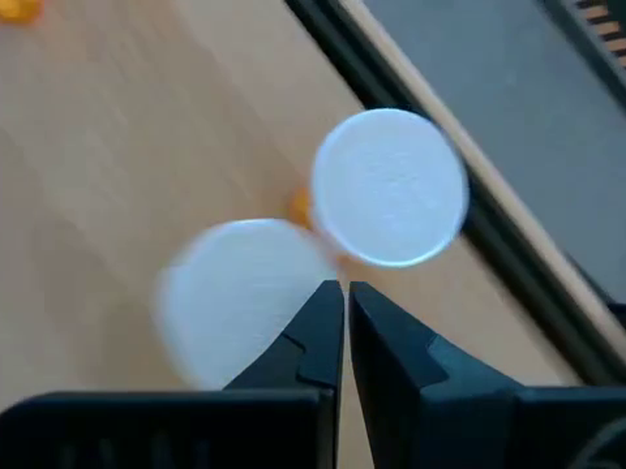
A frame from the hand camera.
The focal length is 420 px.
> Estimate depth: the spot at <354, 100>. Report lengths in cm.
20 centimeters
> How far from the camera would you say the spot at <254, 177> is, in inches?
7 inches
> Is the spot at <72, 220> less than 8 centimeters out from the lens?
no
